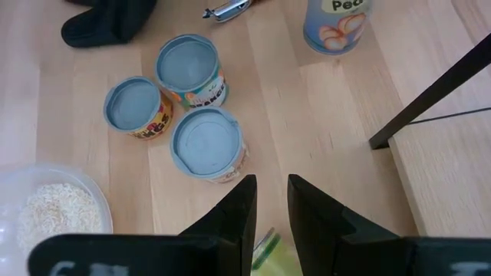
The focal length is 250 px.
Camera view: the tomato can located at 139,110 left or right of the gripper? left
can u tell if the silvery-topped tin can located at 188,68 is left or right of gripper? left
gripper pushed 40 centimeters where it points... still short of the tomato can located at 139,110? no
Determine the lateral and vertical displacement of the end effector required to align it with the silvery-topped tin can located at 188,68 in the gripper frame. 6.9 centimeters left, 3.9 centimeters up
